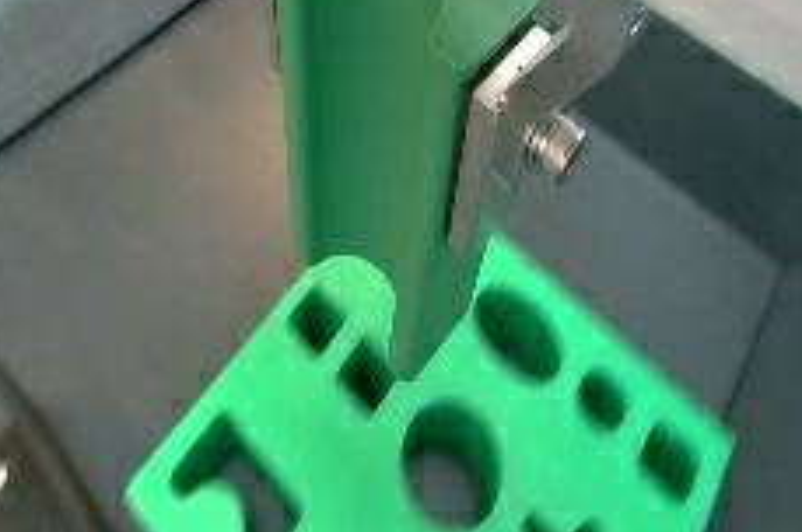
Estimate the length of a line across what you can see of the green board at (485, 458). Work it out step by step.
Physical span ~ 30.2 cm
Edge pixels: (152, 458), (726, 458)
Span in pixels = 726 - 152 = 574 px
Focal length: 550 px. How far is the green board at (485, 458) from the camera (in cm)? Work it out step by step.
Depth = focal length * physical span / span in pixels = 550 * 30.2 / 574 = 28.9 cm
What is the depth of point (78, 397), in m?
0.34
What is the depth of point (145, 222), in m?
0.41
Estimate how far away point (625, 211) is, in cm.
42.1
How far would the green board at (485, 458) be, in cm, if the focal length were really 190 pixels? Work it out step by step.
Depth = focal length * physical span / span in pixels = 190 * 30.2 / 574 = 10.0 cm
